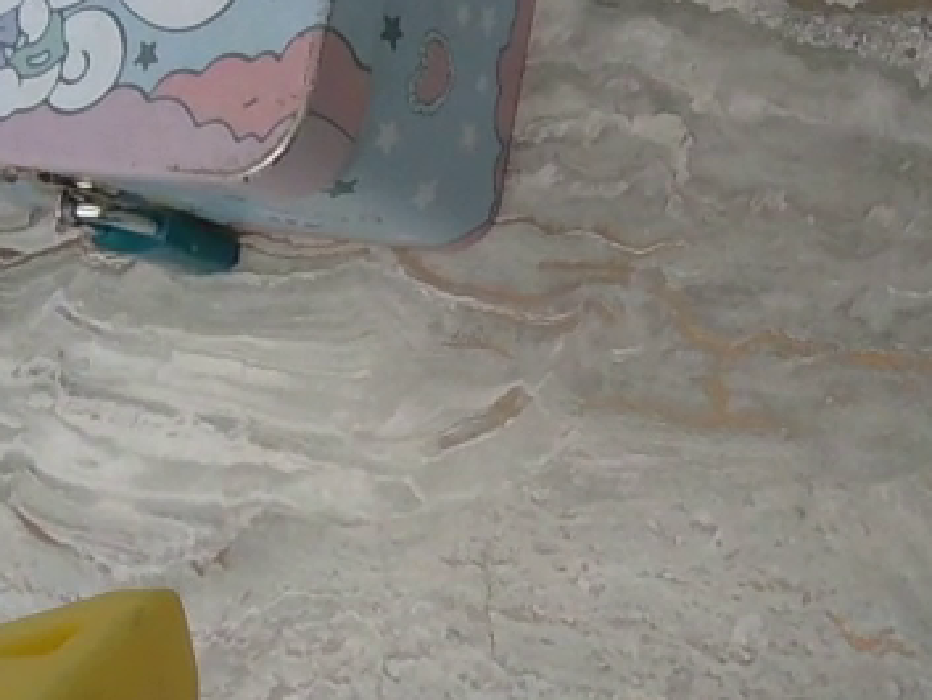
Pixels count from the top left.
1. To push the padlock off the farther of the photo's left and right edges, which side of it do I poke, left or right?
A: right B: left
B
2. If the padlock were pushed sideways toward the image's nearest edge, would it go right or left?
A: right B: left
B
